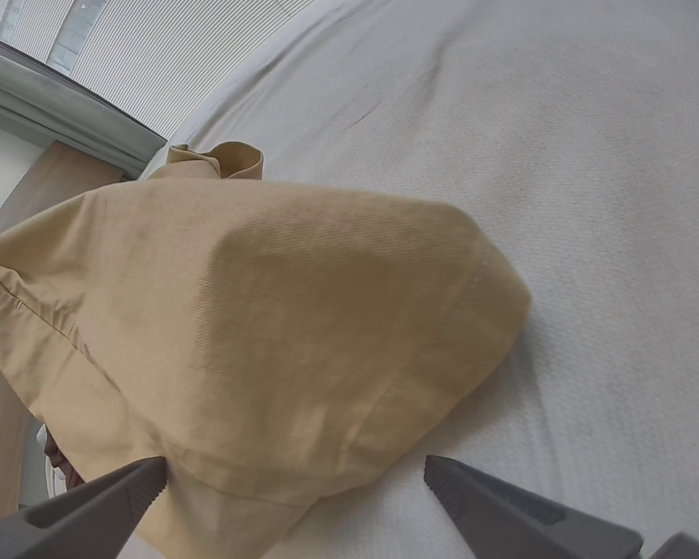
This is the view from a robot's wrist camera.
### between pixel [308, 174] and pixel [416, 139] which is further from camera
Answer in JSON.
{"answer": "pixel [308, 174]"}

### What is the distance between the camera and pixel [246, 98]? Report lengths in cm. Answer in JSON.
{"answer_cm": 41.2}

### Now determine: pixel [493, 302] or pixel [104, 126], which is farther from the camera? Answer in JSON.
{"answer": "pixel [104, 126]"}

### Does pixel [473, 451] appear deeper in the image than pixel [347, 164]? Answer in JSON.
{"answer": false}

